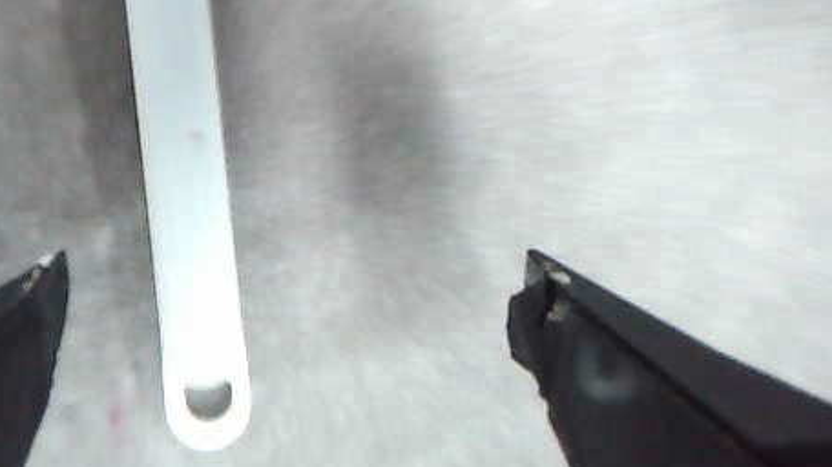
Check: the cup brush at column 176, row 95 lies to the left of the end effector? Yes
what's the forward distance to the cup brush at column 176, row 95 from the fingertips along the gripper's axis 0.071 m
